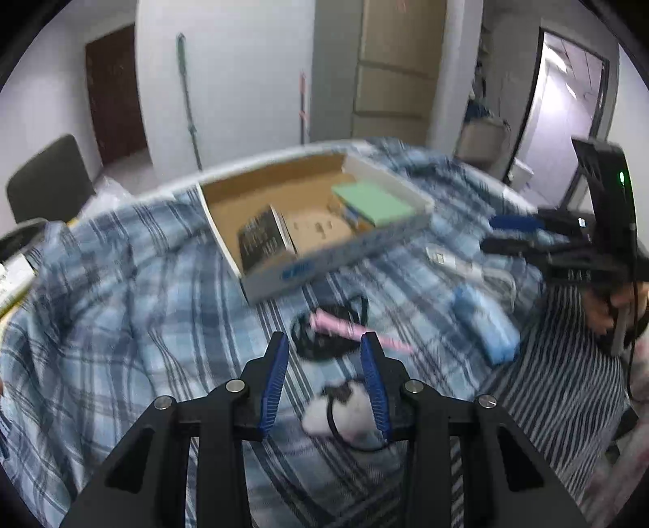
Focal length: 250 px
the surface at column 178, row 440-to-surface at column 180, row 296 depth gap	0.143 metres
measured depth of the surface at column 374, row 134	1.054 metres
distance from camera to the surface at column 201, row 209	0.292 metres
nearer the camera, the surface at column 369, row 213 or the surface at column 309, row 82	the surface at column 369, row 213
range to the surface at column 310, row 479	0.115 metres
